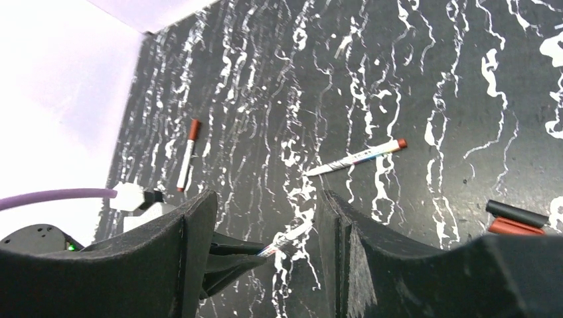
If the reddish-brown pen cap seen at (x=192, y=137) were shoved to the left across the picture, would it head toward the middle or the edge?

The edge.

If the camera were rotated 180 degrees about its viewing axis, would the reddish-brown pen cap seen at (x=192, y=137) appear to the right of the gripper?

Yes.

